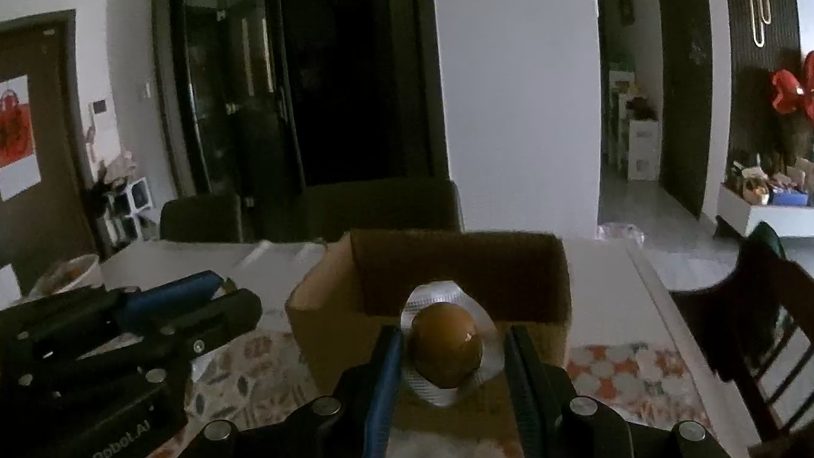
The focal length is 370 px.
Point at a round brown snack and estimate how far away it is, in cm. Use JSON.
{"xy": [446, 341], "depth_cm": 11.0}
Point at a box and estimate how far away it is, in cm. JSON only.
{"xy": [516, 275], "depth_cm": 38.9}
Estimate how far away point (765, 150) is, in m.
1.80
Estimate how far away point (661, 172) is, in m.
3.08
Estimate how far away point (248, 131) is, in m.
1.62
